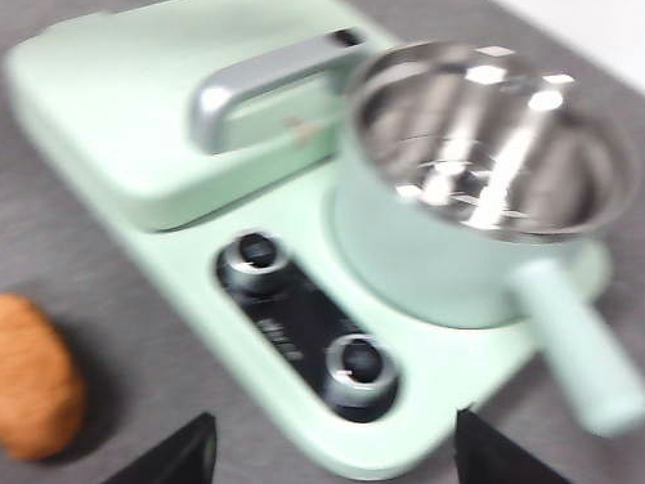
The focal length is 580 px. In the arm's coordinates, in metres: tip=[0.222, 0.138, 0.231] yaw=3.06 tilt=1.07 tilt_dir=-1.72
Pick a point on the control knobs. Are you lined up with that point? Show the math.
Control knobs: at (359, 366)
Spot straight below the gripper: below the picture
Offset right in the picture ≈ 0.031 m
Offset up in the picture ≈ 0.103 m
Picture right, in the arm's axes = (cos(yaw), sin(yaw)) = (cos(3.06), sin(3.06)) = (-0.997, 0.082)
Picture up, in the arm's axes = (-sin(yaw), cos(yaw)) = (-0.082, -0.997)
Move = offset right × picture right + offset up × picture up = 0.031 × (-0.997, 0.082) + 0.103 × (-0.082, -0.997) = (-0.039, -0.100) m
New position = tip + move = (0.222, 0.138) + (-0.039, -0.100) = (0.183, 0.038) m
Distance to move = √((-0.039)² + (-0.100)²) = 0.107 m
Lined up (within 0.02 m)? 0.107 ≥ 0.02, so no
